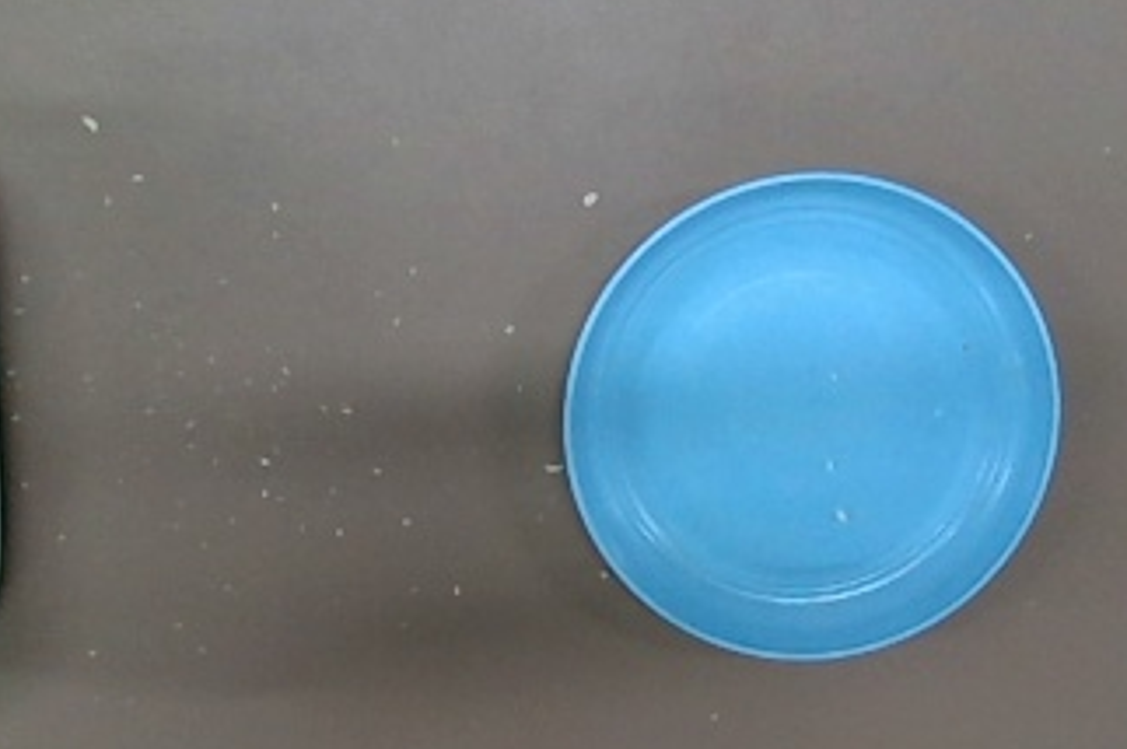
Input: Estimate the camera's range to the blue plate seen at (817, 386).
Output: Looks like 56 centimetres.
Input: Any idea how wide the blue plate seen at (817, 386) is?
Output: The blue plate seen at (817, 386): about 20 centimetres.
